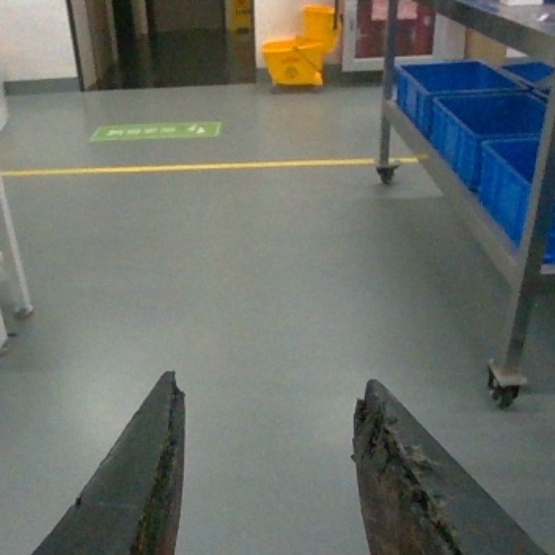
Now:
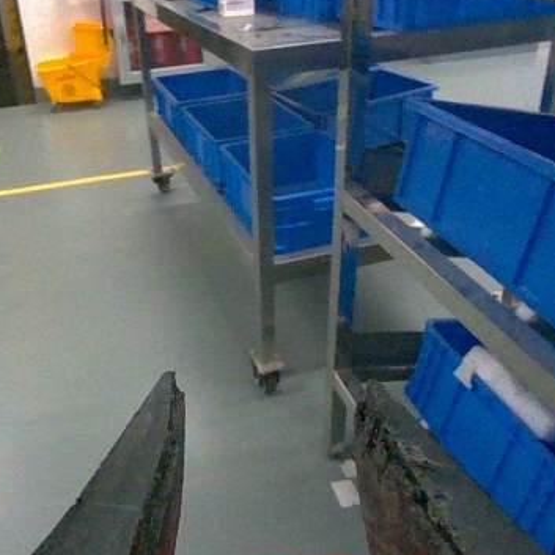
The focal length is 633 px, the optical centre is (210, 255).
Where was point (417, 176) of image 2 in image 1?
out of view
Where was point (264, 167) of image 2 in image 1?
[554, 168]
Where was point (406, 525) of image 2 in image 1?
on the gripper
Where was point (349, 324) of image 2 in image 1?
out of view
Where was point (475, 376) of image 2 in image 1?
out of view
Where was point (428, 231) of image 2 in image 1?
out of view
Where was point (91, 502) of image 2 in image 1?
on the gripper
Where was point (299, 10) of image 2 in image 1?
out of view
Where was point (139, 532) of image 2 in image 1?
on the gripper
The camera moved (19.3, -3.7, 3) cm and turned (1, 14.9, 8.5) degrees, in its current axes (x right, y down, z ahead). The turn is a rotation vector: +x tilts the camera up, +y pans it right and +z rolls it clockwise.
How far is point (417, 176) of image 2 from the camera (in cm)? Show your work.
In image 1: out of view, so can't triangulate
Estimated depth ~ 100.4 cm
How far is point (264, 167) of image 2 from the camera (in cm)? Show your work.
In image 1: (554, 168)
Lens distortion: small
With the camera's turn undone = (554, 168) rotated by (-1, -14.9, -8.5) degrees = (350, 153)
Parallax in x = 350 - 264 = 86 px
Pixels from centre = 350 - 210 = 140 px
Depth = (focal length * move right - pixels from centre * move ahead) / parallax = (633 * 19.3 - 140 * 3) / 86 = (12216.9 - 420) / 86 = 11796.9 / 86 = 137.2 cm
